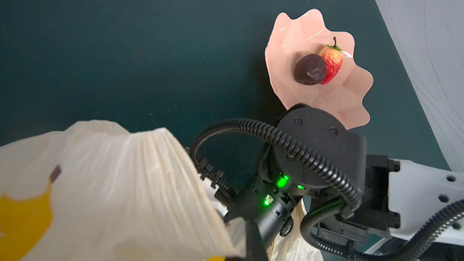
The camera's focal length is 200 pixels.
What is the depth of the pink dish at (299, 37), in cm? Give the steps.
True span ≈ 22.9 cm
Opposite edges: (266, 47), (372, 82)
Span in pixels = √((372 − 266)² + (82 − 47)²) = 112 px
Depth = focal length × true span / span in pixels = 200 × 22.9 / 112 = 40.9 cm
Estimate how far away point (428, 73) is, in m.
0.576
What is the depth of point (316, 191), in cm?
16.6
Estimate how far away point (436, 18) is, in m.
0.542
